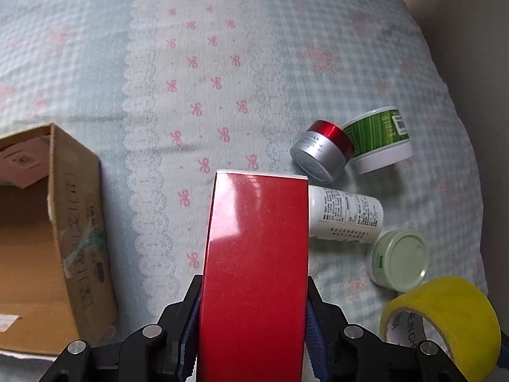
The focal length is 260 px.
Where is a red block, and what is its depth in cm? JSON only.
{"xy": [254, 285], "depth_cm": 9.5}
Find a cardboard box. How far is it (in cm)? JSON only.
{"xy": [50, 270], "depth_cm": 21.1}
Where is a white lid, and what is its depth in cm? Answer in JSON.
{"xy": [397, 151], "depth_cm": 21.9}
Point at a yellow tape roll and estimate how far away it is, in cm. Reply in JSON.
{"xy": [452, 304], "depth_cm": 11.6}
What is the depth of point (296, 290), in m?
0.096
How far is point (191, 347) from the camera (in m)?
0.080
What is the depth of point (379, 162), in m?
0.228
